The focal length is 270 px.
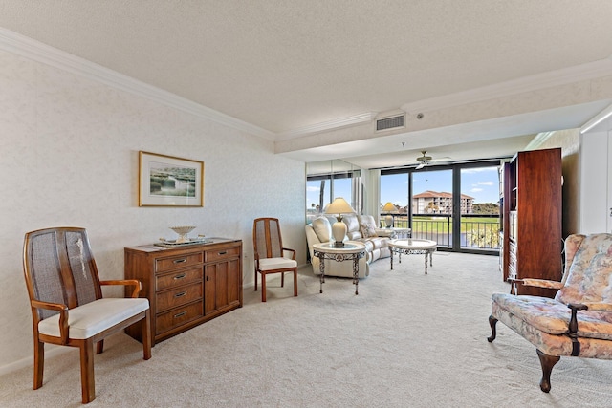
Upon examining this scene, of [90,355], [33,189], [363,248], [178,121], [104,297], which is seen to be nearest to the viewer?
[90,355]

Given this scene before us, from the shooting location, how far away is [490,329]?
2.74m

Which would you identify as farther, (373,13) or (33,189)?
(33,189)

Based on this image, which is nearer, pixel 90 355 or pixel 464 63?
pixel 90 355

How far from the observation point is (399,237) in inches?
307

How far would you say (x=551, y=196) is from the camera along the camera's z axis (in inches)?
140

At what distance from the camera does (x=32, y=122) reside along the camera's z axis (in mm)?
2182

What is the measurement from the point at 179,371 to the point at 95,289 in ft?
3.36

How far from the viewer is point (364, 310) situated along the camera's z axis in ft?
10.6

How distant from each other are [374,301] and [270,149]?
2948mm

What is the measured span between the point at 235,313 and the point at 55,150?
2346 mm

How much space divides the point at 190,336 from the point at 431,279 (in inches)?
151

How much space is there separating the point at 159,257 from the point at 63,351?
3.60ft

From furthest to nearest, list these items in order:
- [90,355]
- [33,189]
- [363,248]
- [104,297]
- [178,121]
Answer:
[363,248] > [178,121] > [104,297] > [33,189] > [90,355]

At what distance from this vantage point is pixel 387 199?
831 cm

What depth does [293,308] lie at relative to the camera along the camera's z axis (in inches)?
129

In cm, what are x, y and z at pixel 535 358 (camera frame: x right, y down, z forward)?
(188, 127, 221)

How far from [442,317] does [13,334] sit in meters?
3.93

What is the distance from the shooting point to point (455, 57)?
2.33 m

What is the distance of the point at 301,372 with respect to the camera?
2.02m

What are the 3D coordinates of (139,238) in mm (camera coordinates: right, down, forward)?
(-1781, 367, 2873)

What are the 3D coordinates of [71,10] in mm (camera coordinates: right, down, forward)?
(-1567, -1290, 1797)

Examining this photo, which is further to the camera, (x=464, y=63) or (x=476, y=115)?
(x=476, y=115)
